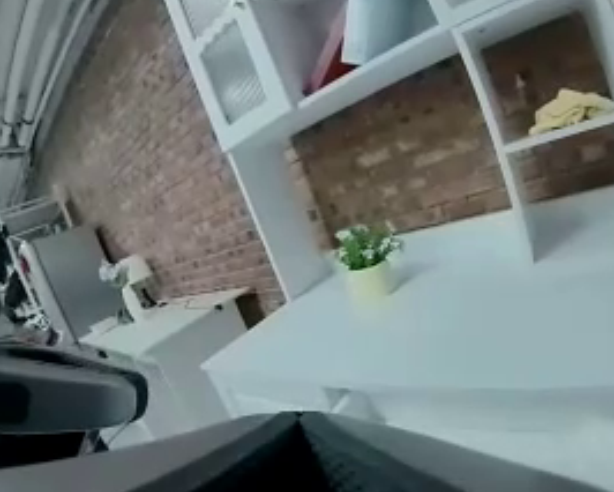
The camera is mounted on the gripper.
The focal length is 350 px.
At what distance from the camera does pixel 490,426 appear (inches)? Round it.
It's 19in away.
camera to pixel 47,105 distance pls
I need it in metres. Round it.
2.41m from the camera.
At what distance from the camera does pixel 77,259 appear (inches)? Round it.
98in.
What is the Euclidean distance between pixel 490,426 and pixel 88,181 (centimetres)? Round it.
I get 301cm.
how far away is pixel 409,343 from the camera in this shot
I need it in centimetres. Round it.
Approximately 60cm.
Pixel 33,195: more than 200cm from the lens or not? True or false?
True.
